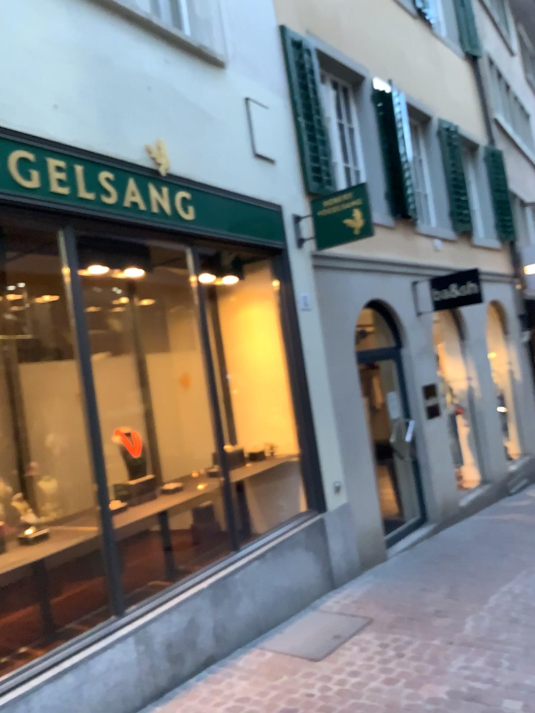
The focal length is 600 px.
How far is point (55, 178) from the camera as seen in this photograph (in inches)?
129

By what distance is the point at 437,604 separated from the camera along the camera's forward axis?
4.53m

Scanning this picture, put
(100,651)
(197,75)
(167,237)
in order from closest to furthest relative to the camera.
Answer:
(100,651), (167,237), (197,75)

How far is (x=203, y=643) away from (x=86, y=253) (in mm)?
2451

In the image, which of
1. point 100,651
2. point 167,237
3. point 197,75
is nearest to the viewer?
point 100,651

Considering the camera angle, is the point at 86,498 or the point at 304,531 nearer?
the point at 86,498

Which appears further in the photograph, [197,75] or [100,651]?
[197,75]

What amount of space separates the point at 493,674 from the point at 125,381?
2.94m

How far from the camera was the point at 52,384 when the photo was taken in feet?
12.5

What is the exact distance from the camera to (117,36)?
3814mm

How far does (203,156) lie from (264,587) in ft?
10.3

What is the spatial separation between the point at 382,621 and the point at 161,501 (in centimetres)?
184

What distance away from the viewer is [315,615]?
178 inches

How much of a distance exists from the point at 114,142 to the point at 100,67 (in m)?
0.46

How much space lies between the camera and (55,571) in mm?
4316

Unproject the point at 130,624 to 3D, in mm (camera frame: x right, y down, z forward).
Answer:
(-737, 1499, 3260)

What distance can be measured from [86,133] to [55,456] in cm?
203

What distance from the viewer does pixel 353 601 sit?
477 cm

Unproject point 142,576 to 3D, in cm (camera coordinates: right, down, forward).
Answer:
(-89, 163, 428)

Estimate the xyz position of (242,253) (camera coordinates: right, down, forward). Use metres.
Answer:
(-0.19, -0.77, 4.81)

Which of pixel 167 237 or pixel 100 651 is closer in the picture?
pixel 100 651

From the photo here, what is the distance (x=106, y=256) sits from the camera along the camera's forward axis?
11.9 feet

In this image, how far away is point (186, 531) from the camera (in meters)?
4.64
